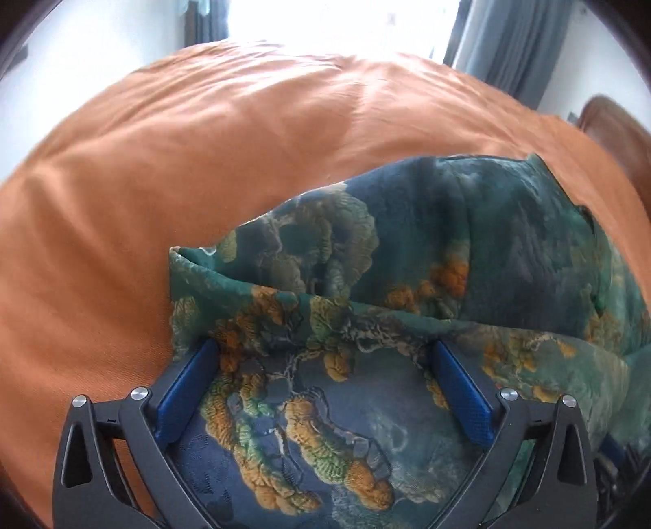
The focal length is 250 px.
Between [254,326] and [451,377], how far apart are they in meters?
0.079

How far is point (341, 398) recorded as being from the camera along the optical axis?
0.085 m

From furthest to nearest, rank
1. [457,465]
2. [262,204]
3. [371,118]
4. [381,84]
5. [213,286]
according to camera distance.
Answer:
[381,84]
[371,118]
[262,204]
[213,286]
[457,465]

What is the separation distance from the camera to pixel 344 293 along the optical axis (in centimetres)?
10.2

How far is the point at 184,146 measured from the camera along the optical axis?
0.132 metres

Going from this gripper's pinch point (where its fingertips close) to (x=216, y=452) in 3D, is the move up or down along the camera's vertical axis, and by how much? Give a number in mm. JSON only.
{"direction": "down", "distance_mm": 26}

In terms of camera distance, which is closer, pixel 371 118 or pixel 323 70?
pixel 371 118

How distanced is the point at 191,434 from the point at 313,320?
0.064 meters

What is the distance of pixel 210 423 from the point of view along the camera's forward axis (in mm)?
72

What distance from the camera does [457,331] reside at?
97mm

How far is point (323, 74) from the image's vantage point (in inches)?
10.54

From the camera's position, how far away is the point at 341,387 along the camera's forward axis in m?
0.088

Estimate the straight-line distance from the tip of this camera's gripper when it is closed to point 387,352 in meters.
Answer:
0.041

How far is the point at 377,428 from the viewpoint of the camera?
0.074m

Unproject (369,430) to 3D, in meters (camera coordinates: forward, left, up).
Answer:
(0.074, -0.016, -0.056)

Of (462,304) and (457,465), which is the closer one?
(457,465)

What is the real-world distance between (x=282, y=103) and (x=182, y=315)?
0.192m

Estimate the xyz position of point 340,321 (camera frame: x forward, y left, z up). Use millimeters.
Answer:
(95, -6, -20)

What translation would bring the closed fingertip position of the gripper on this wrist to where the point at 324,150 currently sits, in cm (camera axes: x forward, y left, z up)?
(3.4, 0.0, 12.0)

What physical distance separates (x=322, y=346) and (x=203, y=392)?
0.052m

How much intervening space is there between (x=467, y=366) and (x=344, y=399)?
0.047 meters

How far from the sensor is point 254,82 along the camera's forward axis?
21.8 centimetres

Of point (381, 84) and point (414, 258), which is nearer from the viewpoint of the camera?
point (414, 258)

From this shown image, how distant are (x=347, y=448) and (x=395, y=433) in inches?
0.69

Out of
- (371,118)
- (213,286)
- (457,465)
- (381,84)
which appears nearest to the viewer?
(457,465)

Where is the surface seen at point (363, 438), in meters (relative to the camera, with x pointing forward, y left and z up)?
(0.071, -0.013, -0.058)

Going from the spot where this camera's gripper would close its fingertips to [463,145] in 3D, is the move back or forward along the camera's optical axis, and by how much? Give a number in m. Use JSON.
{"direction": "forward", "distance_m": 0.072}
